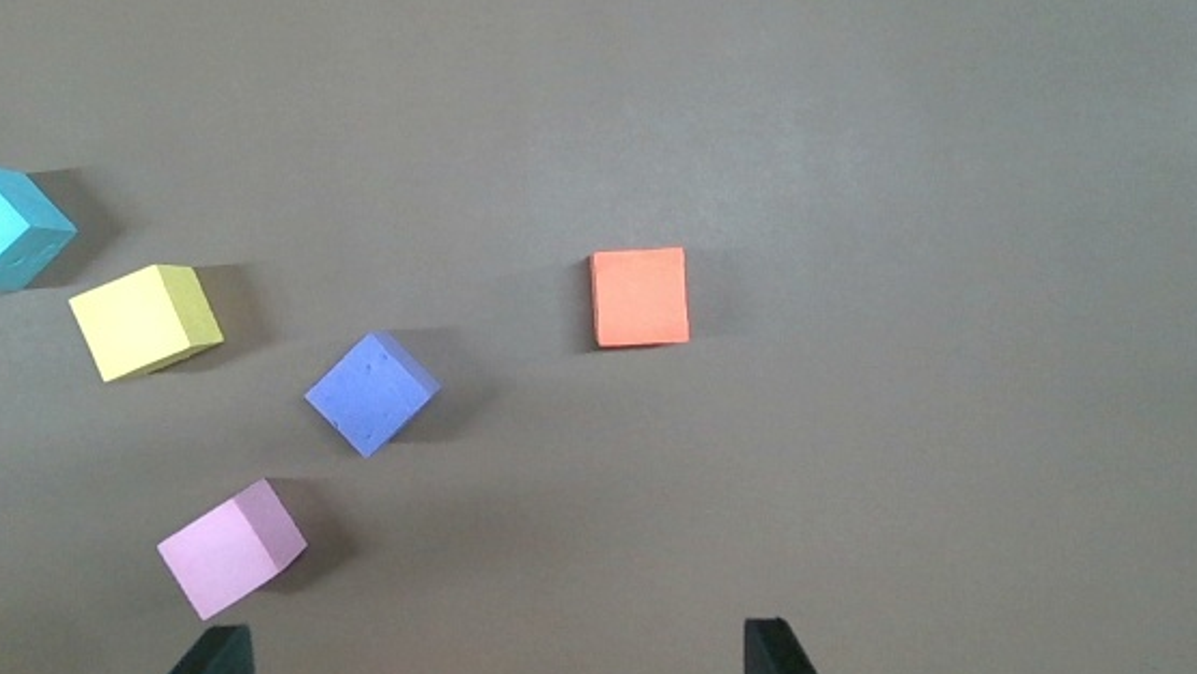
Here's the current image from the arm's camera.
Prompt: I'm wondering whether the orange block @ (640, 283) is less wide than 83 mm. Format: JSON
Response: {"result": true}

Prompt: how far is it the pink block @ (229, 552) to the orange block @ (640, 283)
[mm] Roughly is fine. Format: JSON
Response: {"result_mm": 324}

